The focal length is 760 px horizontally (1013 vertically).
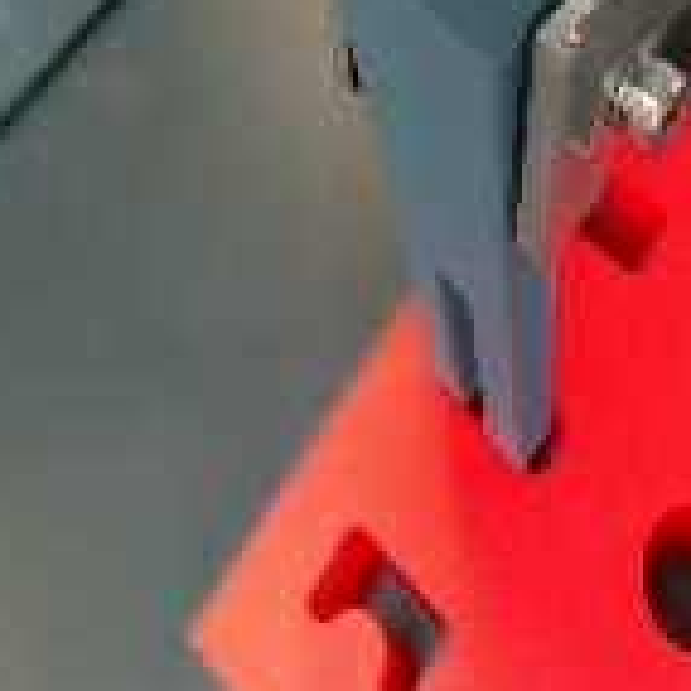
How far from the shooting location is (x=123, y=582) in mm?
322

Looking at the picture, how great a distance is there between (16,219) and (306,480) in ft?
0.713

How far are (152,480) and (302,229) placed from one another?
106 millimetres

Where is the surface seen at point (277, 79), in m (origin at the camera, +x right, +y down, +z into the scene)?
(-0.034, -0.103, 0.389)

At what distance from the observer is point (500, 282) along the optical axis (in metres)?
0.152

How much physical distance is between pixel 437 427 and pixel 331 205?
0.415ft

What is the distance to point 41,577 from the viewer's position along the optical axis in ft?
1.086

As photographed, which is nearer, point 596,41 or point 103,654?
point 596,41

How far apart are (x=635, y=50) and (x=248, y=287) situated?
10.42 inches

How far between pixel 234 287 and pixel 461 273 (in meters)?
0.204

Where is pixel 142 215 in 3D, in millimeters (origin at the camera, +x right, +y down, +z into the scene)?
(-99, -49, 379)

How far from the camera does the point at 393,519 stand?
9.96 inches

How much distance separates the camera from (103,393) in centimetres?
35.2

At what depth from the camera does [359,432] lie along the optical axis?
0.871 feet

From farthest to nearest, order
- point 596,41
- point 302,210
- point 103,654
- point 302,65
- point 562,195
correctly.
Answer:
1. point 302,65
2. point 302,210
3. point 103,654
4. point 562,195
5. point 596,41

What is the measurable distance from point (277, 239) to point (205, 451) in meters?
0.081

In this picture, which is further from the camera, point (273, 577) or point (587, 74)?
point (273, 577)

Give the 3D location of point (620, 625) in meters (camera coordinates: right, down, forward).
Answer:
(0.084, 0.064, 0.226)

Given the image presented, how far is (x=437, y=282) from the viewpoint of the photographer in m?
0.186

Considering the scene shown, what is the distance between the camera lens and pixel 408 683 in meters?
0.267

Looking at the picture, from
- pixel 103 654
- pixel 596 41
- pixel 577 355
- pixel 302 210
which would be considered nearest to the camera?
pixel 596 41

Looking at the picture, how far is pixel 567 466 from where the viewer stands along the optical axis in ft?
0.804

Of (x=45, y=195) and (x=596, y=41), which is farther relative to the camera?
(x=45, y=195)
